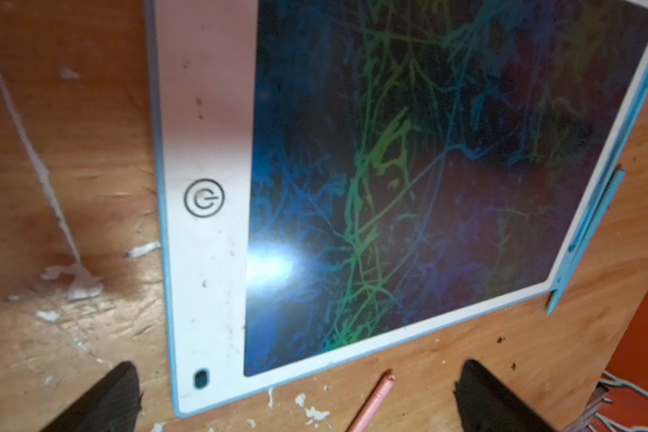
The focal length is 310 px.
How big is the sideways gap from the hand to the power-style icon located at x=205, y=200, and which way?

Best guess: 31mm left.

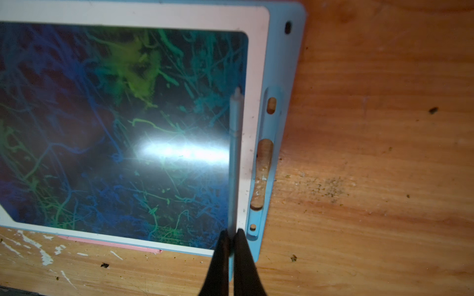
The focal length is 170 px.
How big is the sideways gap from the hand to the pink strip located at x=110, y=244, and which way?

Best guess: 132mm left.

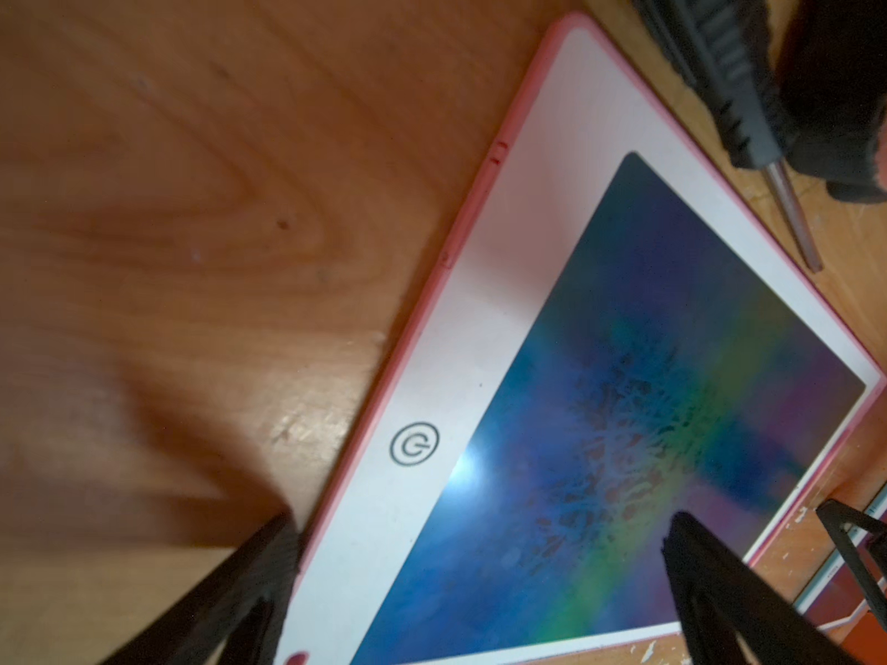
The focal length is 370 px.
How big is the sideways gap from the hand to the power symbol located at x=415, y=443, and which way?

Best guess: 16mm left.

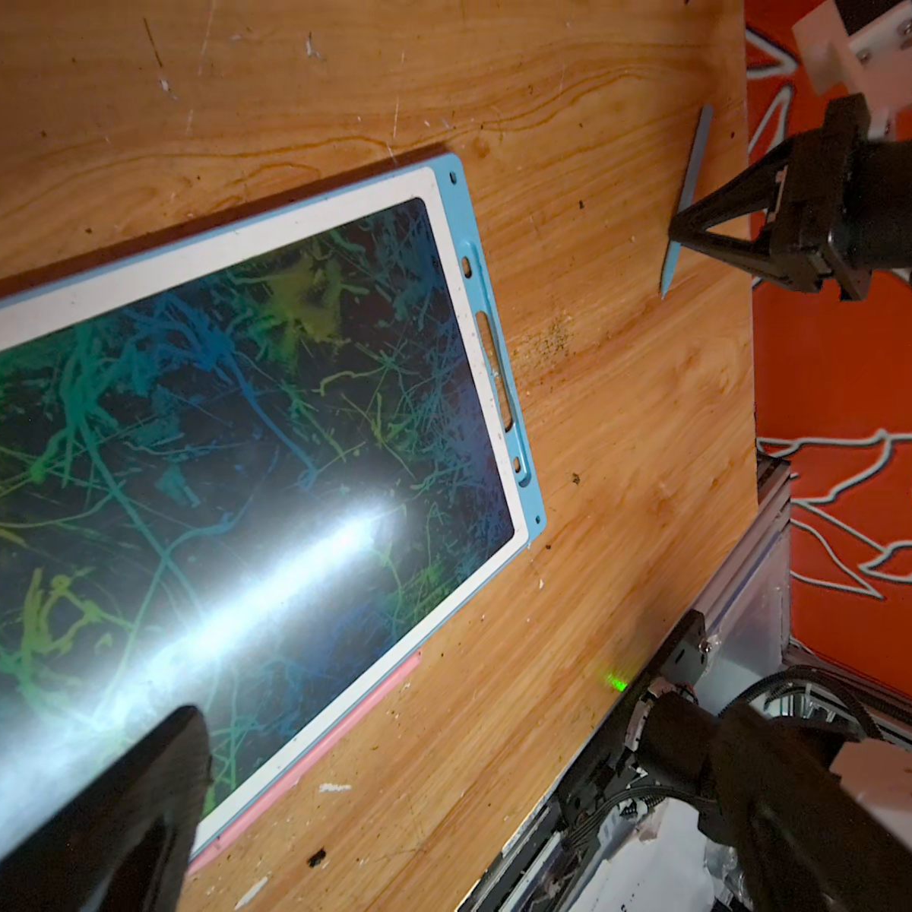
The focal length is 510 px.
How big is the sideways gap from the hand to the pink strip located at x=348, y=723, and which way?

Best guess: 51mm left.

